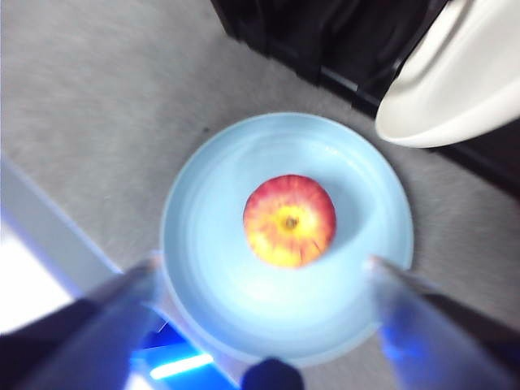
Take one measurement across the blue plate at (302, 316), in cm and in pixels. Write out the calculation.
Physical span ≈ 19.9 cm
Edges: (221, 349), (346, 127)
Span in pixels = √((346 - 221)² + (349 - 127)²) = 255 px
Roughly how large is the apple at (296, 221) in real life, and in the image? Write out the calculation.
Physical span ≈ 6.4 cm
Edges: (243, 221), (335, 221)
Span in pixels = 335 - 243 = 92 px
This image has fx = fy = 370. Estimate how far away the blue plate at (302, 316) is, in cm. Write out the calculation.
Depth = focal length · physical span / span in pixels = 370 · 19.9 / 255 = 28.9 cm
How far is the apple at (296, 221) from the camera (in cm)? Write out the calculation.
Depth = focal length · physical span / span in pixels = 370 · 6.4 / 92 = 25.7 cm
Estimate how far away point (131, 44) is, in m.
0.389
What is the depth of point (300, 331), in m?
0.289
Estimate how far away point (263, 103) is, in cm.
34.6
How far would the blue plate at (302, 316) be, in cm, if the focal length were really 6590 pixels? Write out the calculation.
Depth = focal length · physical span / span in pixels = 6590 · 19.9 / 255 = 514.3 cm
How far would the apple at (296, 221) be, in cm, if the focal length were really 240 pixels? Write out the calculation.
Depth = focal length · physical span / span in pixels = 240 · 6.4 / 92 = 16.7 cm
